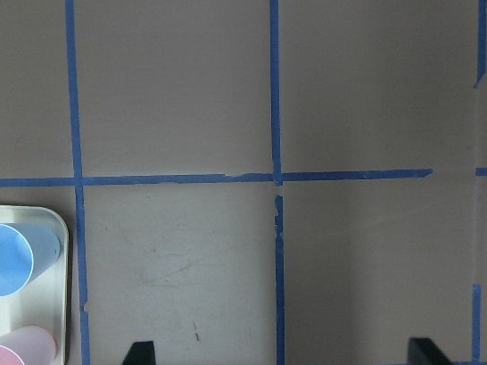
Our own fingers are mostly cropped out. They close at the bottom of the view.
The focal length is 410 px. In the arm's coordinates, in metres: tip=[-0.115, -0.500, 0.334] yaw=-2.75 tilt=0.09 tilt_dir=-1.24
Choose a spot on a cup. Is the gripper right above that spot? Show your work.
Cup: pixel (4, 256)
Going straight down, the gripper lands at: (258, 241)
Gap right in the picture: about -0.293 m
Gap up in the picture: about -0.009 m
Picture right, in the arm's axes = (cos(yaw), sin(yaw)) = (cos(-2.75), sin(-2.75)) = (-0.924, -0.382)
Picture up, in the arm's axes = (-sin(yaw), cos(yaw)) = (0.382, -0.924)
Move = gap right * picture right + gap up * picture up = -0.293 * (-0.924, -0.382) + (-0.009) * (0.382, -0.924) = (0.267, 0.120) m
New position = tip + move = (-0.115, -0.500) + (0.267, 0.120) = (0.152, -0.380) m
Length of the move = sqrt(0.267^2 + 0.120^2) = 0.293 m
Lined up (within 0.02 m)? 0.293 >= 0.02, so no
